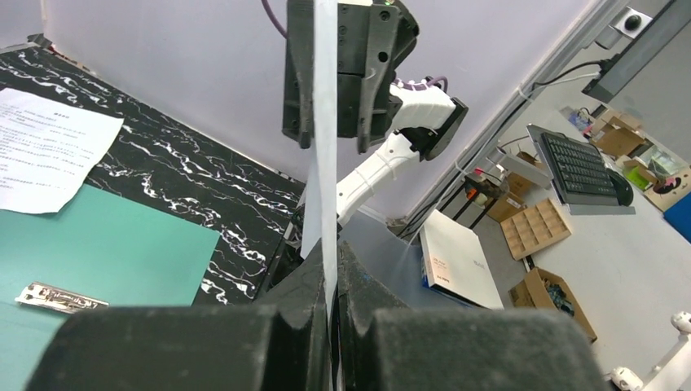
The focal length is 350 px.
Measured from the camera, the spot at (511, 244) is 3.090 m away.
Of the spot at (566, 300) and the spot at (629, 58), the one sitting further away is the spot at (566, 300).
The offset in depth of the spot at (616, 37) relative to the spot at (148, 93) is -0.257 m.
